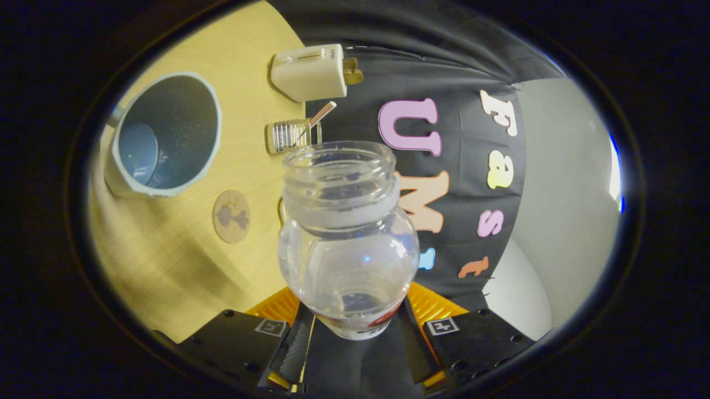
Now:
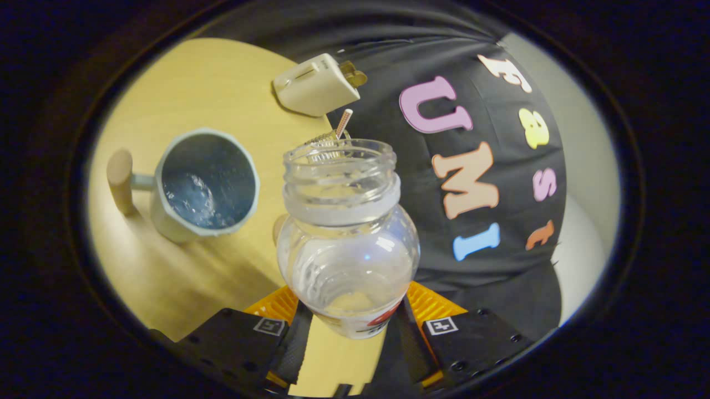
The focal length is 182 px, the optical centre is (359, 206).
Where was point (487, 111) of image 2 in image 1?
[460, 143]
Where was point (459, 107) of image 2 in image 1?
[434, 133]
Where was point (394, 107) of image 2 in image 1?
[372, 115]
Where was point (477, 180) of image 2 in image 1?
[426, 205]
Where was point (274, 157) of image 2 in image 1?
[243, 128]
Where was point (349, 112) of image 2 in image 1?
[333, 105]
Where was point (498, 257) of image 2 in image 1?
[431, 279]
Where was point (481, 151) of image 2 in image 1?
[440, 178]
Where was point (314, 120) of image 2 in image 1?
[292, 104]
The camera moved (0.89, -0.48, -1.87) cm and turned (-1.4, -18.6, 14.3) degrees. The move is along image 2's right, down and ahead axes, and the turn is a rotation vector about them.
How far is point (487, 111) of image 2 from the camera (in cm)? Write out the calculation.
Same point in image 1: (460, 143)
Lens distortion: too large to triangulate
Depth ≈ 61.2 cm
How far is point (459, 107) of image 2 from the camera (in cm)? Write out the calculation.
Same point in image 1: (434, 133)
Lens distortion: too large to triangulate
Depth ≈ 64.9 cm
